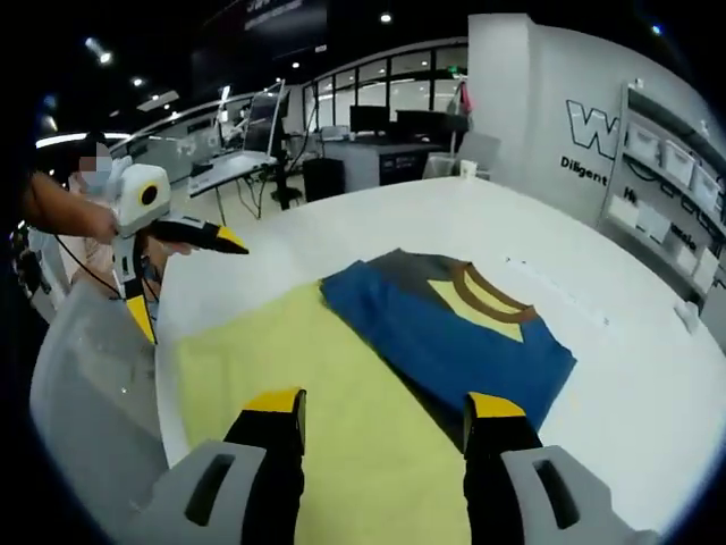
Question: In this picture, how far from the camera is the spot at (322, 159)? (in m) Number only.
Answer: 2.39

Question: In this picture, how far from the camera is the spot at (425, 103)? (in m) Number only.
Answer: 2.93

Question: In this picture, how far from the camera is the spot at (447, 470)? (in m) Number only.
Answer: 0.15

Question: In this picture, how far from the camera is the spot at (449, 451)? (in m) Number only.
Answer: 0.16

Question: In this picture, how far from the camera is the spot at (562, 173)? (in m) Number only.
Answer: 1.65

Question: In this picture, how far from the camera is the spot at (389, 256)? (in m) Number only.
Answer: 0.39

